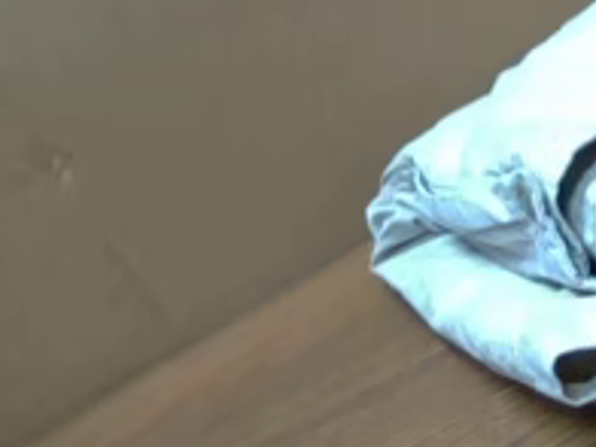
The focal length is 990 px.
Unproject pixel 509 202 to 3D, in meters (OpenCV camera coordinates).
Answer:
(0.089, -0.008, 0.419)

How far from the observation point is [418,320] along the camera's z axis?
520 millimetres

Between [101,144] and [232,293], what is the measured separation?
130 mm

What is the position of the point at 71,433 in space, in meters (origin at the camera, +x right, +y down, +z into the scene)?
(-0.150, 0.139, 0.644)

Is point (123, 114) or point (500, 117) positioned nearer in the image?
point (500, 117)

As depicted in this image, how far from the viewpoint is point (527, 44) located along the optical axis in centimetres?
61.8

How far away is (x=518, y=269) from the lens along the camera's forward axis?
0.433 m

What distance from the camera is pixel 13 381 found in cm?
65.7

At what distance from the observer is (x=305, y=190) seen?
635 millimetres

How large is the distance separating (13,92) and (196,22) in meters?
0.117

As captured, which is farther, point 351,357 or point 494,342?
point 351,357

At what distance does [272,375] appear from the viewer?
56.0cm

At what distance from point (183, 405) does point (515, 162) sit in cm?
26.6

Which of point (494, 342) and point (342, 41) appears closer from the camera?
point (494, 342)

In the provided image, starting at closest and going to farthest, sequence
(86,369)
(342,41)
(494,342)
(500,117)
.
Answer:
(494,342), (500,117), (342,41), (86,369)

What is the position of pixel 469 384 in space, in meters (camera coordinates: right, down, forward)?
(0.078, 0.074, 0.447)

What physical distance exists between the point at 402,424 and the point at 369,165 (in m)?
0.224

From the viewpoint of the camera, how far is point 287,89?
0.612 metres

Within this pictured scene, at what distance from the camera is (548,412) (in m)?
0.402

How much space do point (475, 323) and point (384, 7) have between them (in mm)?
248

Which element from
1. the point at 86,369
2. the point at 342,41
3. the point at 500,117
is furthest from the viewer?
the point at 86,369

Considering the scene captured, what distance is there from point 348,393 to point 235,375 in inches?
4.20

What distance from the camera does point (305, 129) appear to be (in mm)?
621
